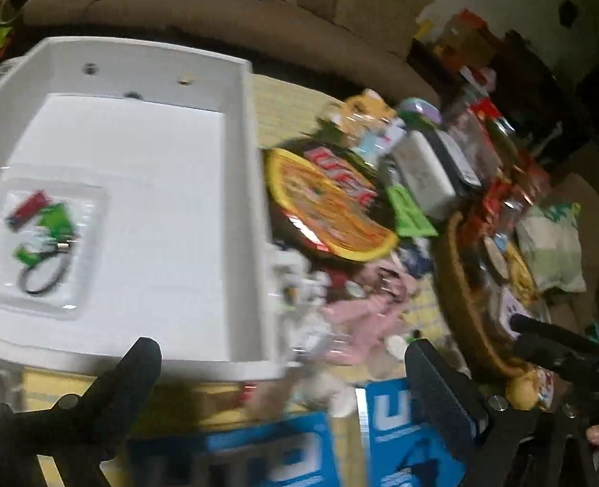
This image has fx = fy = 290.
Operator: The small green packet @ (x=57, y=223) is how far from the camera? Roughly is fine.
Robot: The camera is 9 in from the small green packet @ (x=57, y=223).
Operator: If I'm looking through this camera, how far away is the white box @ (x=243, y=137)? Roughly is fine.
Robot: Maybe 11 in.
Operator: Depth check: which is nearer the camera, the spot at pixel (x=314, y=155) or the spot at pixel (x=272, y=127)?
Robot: That would be the spot at pixel (x=314, y=155).
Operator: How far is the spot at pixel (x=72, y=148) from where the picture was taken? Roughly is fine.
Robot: Somewhere near 11 in.
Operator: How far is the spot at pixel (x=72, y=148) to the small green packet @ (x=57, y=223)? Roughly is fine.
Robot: Somewhere around 5 in.
